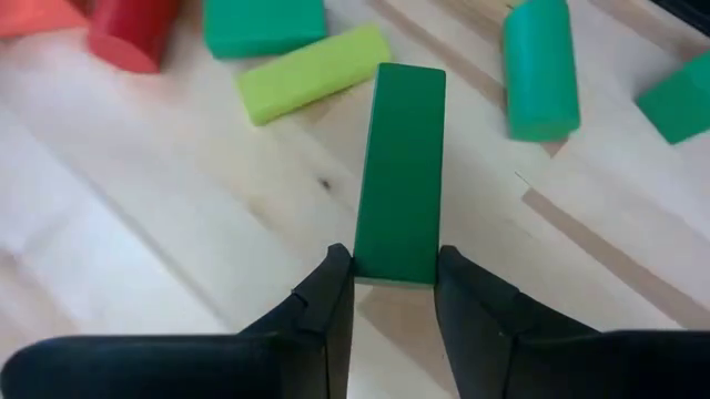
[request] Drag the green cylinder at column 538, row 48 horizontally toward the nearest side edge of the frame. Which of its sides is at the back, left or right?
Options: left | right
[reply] left
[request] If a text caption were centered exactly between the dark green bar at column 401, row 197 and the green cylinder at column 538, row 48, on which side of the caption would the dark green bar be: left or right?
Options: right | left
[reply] left
